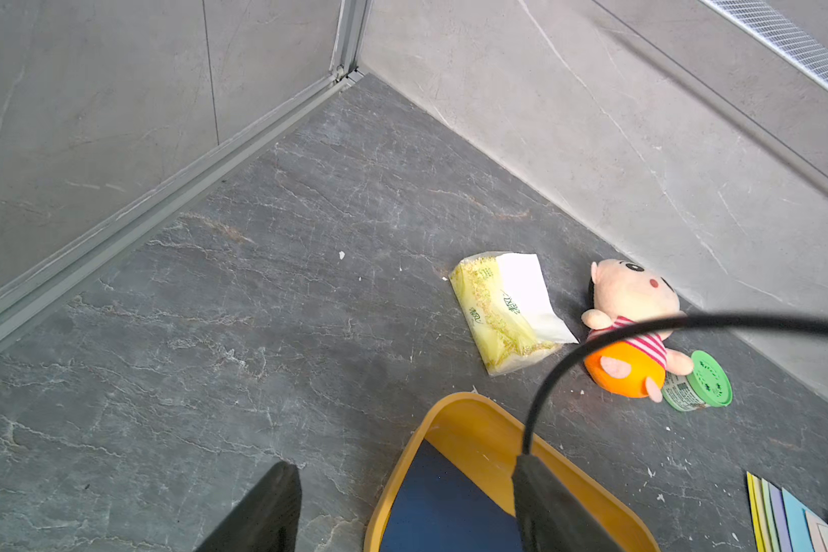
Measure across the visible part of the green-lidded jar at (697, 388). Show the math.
Real size ≈ 7.9 cm
Opposite edges: (674, 408), (721, 369)
Size in the image = sqrt((721 - 674)^2 + (408 - 369)^2) = 61 px
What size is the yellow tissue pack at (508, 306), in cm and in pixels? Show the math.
Real size ≈ 12.8 cm
Opposite edges: (483, 253), (535, 362)
Size in the image = sqrt((535 - 483)^2 + (362 - 253)^2) = 121 px
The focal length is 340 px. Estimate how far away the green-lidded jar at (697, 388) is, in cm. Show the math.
Distance = focal length * real size / size in the image = 340 * 7.9 / 61 = 44.0 cm
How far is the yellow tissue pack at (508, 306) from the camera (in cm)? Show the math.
Distance = focal length * real size / size in the image = 340 * 12.8 / 121 = 36.0 cm
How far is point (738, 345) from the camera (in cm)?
59.5
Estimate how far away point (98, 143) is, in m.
0.31
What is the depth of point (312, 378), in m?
0.32
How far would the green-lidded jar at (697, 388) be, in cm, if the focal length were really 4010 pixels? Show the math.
Distance = focal length * real size / size in the image = 4010 * 7.9 / 61 = 519.3 cm
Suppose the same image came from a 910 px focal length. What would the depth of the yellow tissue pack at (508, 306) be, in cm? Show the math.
Distance = focal length * real size / size in the image = 910 * 12.8 / 121 = 96.3 cm
